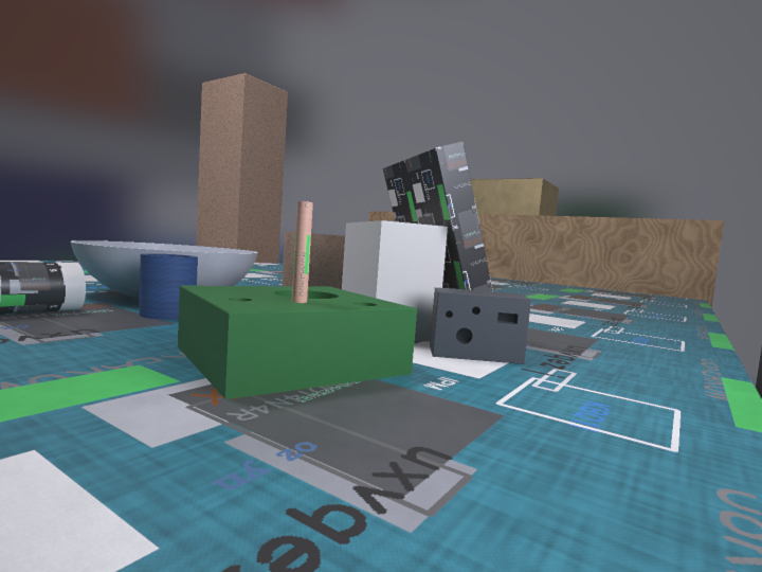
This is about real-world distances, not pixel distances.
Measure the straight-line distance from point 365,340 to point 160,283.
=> approx. 0.227 meters
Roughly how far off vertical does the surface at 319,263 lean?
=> approx. 0 deg
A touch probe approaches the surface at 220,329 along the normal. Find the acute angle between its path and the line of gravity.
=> approx. 90 deg
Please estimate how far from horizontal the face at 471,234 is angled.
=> approx. 90 deg
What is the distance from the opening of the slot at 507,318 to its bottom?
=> approx. 0.009 meters
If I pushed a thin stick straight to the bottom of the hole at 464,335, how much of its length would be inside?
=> approx. 0.010 meters
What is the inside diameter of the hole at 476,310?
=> approx. 0.006 meters
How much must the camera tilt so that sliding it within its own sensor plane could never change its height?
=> approx. 85 deg
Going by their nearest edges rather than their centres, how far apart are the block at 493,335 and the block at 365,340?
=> approx. 0.044 meters
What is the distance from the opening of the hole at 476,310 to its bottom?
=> approx. 0.009 meters
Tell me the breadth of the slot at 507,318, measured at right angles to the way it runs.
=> approx. 0.008 meters
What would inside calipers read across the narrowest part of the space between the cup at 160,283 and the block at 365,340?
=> approx. 0.101 meters
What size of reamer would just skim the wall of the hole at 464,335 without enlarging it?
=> approx. 0.012 meters
